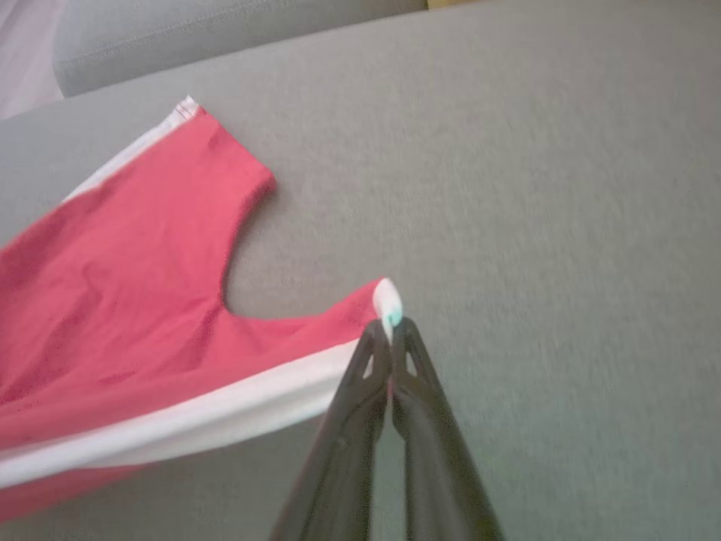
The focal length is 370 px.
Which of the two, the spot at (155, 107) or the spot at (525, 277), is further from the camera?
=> spot at (155, 107)
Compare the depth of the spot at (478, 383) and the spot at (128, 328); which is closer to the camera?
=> spot at (478, 383)
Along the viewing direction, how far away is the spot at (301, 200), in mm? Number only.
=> 273
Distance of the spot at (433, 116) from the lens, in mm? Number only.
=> 284
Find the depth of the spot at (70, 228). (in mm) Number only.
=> 297
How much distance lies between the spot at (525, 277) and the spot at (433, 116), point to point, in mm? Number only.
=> 145
